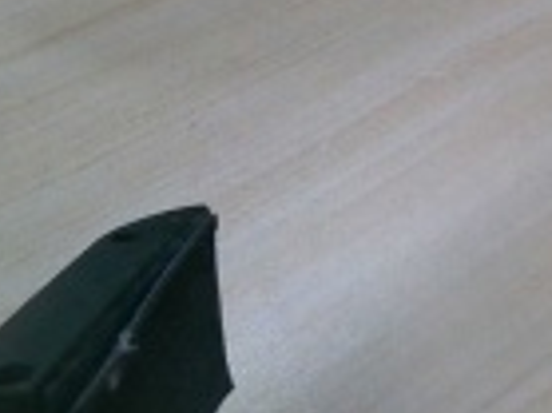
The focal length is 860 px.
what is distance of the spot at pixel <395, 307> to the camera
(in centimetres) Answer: Around 14.9 centimetres.
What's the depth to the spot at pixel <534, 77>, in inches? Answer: It's about 7.0 inches away.
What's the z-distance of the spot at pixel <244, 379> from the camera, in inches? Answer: I'd say 5.6 inches.
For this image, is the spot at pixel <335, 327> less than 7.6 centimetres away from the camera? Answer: No.
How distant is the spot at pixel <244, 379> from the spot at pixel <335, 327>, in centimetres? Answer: My estimate is 1.7 centimetres.
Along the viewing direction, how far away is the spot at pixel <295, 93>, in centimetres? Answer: Depth: 17.0 centimetres.
